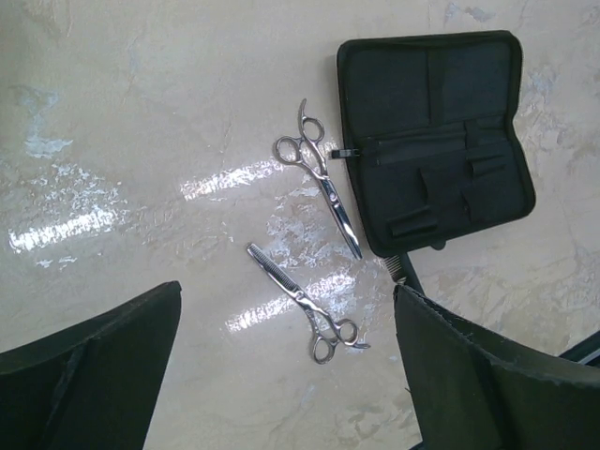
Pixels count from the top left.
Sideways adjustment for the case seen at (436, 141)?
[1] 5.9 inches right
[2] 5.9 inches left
1
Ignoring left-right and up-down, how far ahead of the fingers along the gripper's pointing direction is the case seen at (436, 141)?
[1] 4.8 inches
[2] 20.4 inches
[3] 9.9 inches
3
